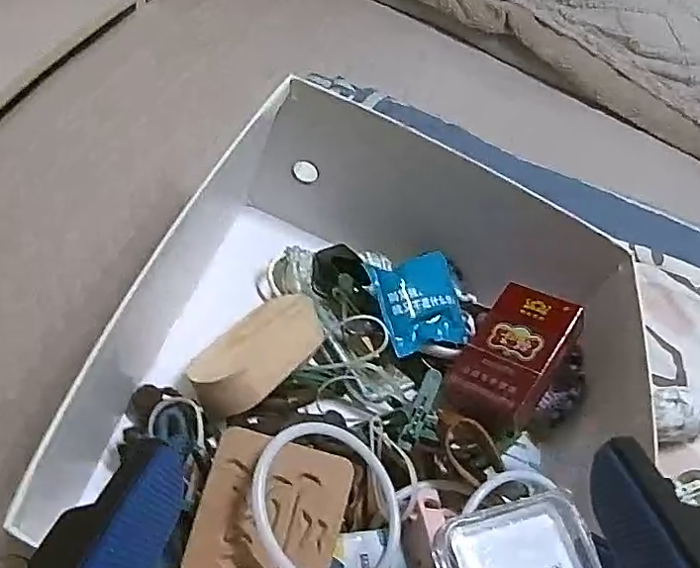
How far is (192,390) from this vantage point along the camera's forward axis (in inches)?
12.86

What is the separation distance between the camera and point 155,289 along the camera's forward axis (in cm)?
26.5

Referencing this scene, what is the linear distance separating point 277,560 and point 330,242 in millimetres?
254

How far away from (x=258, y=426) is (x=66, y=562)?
0.23 m

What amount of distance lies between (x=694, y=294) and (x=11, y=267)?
1.882 feet

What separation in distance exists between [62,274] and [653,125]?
0.76m

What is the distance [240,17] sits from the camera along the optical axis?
24.80 inches

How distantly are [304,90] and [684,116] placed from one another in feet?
2.10

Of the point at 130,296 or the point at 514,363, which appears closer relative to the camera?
the point at 130,296

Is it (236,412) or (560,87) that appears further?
(560,87)

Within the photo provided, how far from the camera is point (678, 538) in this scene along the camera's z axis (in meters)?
0.07

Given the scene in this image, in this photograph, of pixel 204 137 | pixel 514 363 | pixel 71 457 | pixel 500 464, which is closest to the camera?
pixel 71 457

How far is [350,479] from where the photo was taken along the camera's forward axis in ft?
0.85

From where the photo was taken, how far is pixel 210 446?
283 mm

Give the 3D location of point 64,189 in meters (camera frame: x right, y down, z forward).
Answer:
(-0.210, -0.069, 0.410)

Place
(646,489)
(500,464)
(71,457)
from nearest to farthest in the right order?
(646,489) → (71,457) → (500,464)

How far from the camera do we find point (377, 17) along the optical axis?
0.74 metres

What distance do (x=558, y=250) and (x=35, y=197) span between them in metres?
0.37

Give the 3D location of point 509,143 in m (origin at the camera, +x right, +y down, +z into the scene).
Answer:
(0.171, -0.152, 0.629)

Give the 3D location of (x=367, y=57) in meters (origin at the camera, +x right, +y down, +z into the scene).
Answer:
(0.018, -0.257, 0.658)

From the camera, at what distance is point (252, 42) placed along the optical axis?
0.60m

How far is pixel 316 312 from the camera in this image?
356mm

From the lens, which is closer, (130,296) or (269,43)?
(130,296)
